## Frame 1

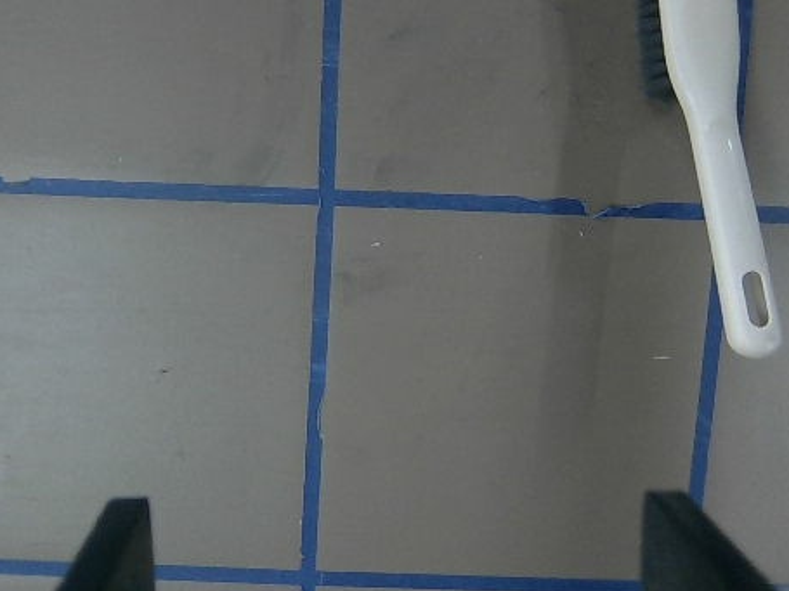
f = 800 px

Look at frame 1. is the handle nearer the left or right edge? Right.
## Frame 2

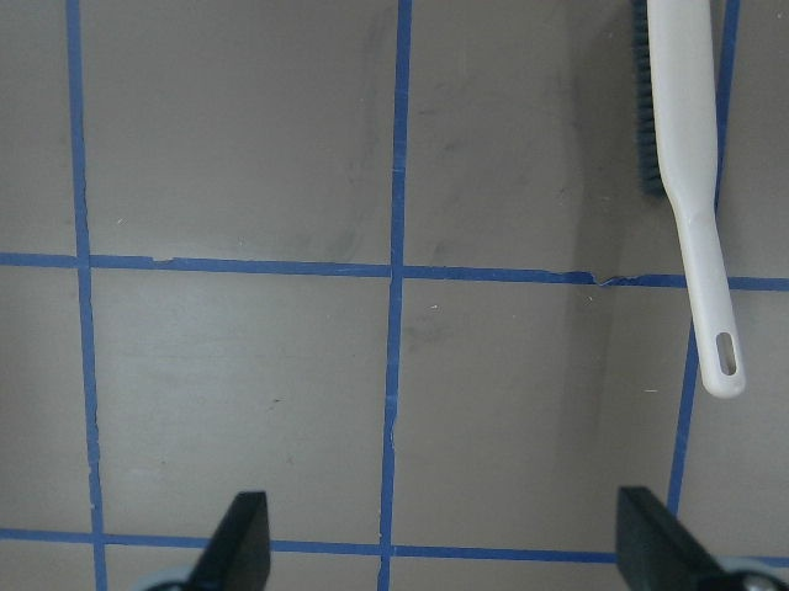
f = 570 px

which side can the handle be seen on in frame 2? Right.
